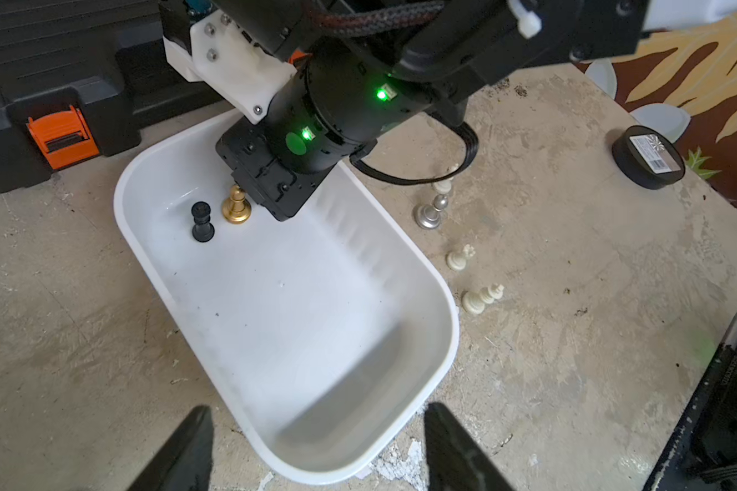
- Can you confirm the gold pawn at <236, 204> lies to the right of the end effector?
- No.
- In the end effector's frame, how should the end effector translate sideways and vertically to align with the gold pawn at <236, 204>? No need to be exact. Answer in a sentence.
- The alignment correction needed for the gold pawn at <236, 204> in the gripper's frame is 7 cm to the left and 5 cm down.
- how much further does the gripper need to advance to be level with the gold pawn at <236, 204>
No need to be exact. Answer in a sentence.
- The forward offset of the gold pawn at <236, 204> from the gripper's fingertips along the gripper's axis is 23 cm.
